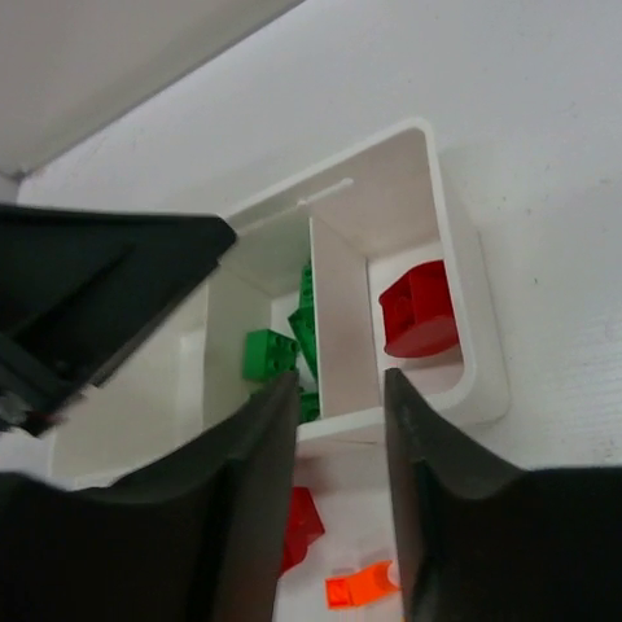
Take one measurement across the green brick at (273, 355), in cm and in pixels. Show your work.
Real size ≈ 3.6 cm
Edge pixels: (244, 355), (297, 355)
Apparent size = 297 - 244 = 53 px
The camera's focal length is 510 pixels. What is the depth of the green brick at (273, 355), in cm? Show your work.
Depth = focal length × real size / apparent size = 510 × 3.6 / 53 = 34.6 cm
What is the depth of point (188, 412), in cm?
40.6
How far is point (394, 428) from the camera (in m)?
0.10
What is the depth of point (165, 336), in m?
0.43
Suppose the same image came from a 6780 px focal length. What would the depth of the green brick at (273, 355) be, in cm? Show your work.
Depth = focal length × real size / apparent size = 6780 × 3.6 / 53 = 460.5 cm
